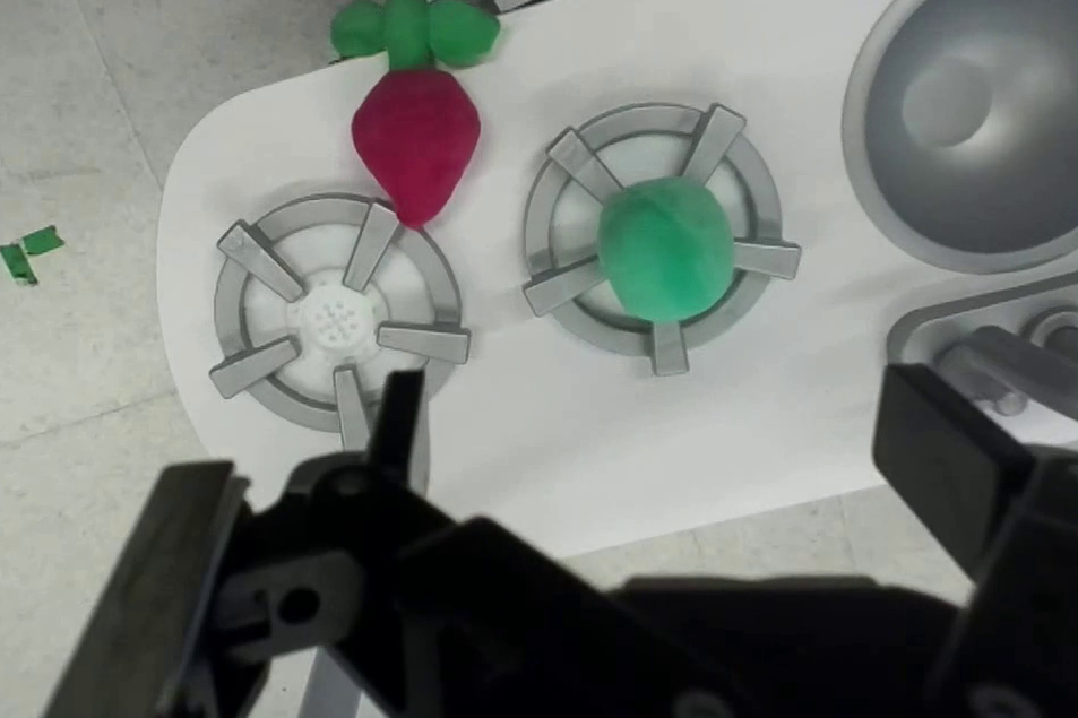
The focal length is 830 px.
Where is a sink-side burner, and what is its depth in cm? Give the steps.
Pixel: (646, 143)
Edges: (524, 291), (775, 189)
Size in the image = sqrt((775 - 524)^2 + (291 - 189)^2) = 271 px
True size: about 13.5 cm
Depth = focal length * true size / size in the image = 830 * 13.5 / 271 = 41.3 cm
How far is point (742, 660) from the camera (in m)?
0.083
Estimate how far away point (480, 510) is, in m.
0.475
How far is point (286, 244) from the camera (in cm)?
43.4
